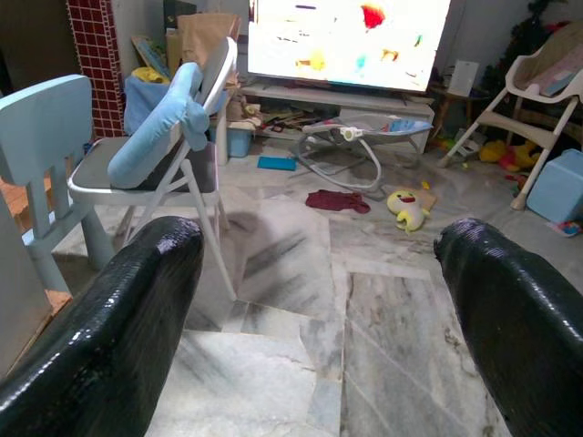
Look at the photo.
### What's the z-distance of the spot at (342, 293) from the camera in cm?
roughly 124.8 cm

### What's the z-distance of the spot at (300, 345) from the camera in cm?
roughly 105.8 cm

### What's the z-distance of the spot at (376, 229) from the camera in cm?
roughly 159.2 cm

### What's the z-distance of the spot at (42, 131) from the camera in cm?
roughly 84.2 cm

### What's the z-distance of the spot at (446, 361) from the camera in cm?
roughly 105.2 cm

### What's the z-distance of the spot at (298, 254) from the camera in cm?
roughly 141.1 cm

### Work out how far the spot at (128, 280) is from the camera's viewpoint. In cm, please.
roughly 6.8 cm

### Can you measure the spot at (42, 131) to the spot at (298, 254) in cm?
roughly 89.0 cm

